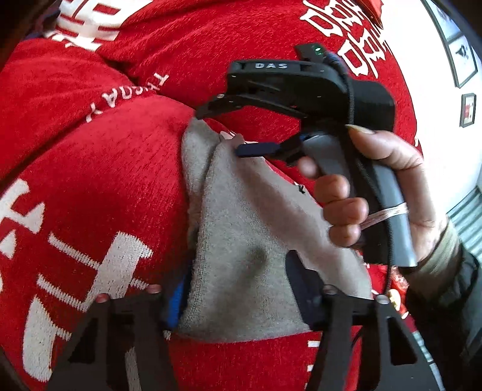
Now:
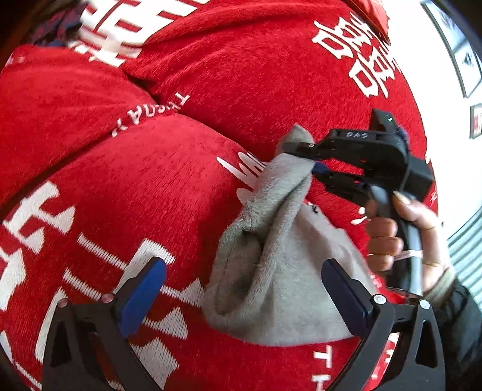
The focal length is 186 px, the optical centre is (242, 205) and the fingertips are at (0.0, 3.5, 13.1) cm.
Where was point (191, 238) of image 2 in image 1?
[169, 226]
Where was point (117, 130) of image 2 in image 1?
[91, 115]
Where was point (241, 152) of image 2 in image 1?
[223, 131]
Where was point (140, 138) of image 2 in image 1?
[114, 121]
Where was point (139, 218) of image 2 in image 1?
[111, 209]
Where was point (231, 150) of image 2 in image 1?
[213, 129]
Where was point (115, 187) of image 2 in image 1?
[85, 177]
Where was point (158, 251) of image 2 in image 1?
[133, 245]
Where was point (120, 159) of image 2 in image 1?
[92, 146]
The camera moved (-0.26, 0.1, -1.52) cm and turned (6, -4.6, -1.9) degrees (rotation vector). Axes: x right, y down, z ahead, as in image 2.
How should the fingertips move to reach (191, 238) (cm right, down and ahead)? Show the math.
Match in image 1: (169, 226)
Lens distortion: small
Corrected for the turn = (169, 226) rotated by (-6, 4.6, 1.9) degrees = (184, 243)
Shift in x = 184 - 191 = -7 px, too small to triangulate
Depth ≈ 14.2 cm
Right of the camera ≈ -4.1 cm
Down from the camera ≈ 2.6 cm
Offset = (right, down, depth) - fingertips = (-4.1, 2.6, 14.2) - (0.0, 3.5, 13.1) = (-4.1, -0.9, 1.1) cm
If I closed now, would that point be between the fingertips? maybe
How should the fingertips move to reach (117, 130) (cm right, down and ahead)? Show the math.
Match in image 1: (91, 115)
Lens distortion: too large to triangulate
Depth ≈ 18.3 cm
Right of the camera ≈ -16.0 cm
Down from the camera ≈ -9.6 cm
Offset = (right, down, depth) - fingertips = (-16.0, -9.6, 18.3) - (0.0, 3.5, 13.1) = (-16.0, -13.1, 5.2) cm
If I closed now, would that point be between the fingertips? no
